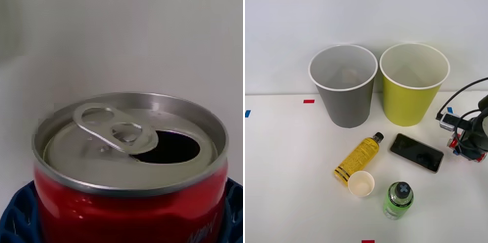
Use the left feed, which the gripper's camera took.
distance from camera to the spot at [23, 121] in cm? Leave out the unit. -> 16.4
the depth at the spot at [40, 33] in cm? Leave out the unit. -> 15.3
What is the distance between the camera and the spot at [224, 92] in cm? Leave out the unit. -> 18.3
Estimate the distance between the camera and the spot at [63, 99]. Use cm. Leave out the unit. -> 16.5
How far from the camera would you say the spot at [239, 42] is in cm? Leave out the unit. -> 17.5
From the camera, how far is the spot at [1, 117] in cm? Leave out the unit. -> 16.1
